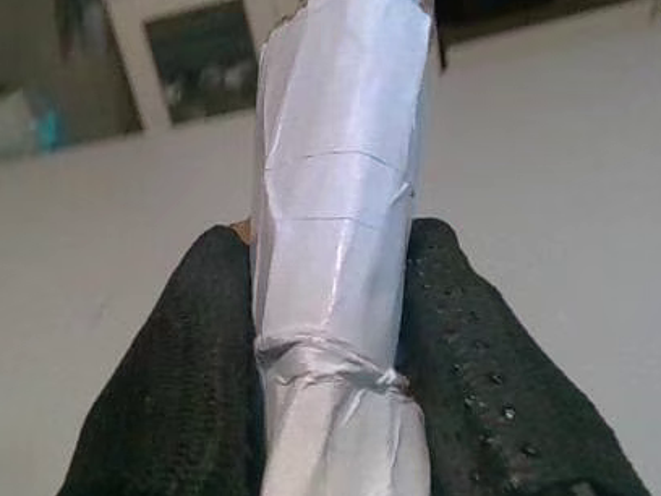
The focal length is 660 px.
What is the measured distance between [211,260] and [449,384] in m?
0.032

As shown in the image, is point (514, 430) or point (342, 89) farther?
point (342, 89)

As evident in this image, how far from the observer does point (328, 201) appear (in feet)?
0.247

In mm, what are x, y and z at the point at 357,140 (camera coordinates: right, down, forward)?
(3, -13, 79)

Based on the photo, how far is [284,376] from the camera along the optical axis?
0.069m

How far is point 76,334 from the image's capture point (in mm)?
346

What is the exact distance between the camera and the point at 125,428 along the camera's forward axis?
0.197 feet

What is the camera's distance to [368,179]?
7.6 centimetres

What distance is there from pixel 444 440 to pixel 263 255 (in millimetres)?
28

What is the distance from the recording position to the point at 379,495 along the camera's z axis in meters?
0.065

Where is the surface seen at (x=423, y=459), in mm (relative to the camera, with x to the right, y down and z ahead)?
(9, 21, 69)

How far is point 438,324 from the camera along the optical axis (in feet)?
0.239

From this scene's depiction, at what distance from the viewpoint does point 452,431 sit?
66mm

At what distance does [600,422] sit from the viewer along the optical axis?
66 mm

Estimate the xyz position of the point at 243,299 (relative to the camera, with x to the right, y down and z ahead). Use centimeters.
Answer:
(-1.0, 0.6, 7.5)

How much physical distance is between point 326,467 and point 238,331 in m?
0.017

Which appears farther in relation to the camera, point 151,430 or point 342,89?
point 342,89

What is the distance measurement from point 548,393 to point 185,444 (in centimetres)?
3.4
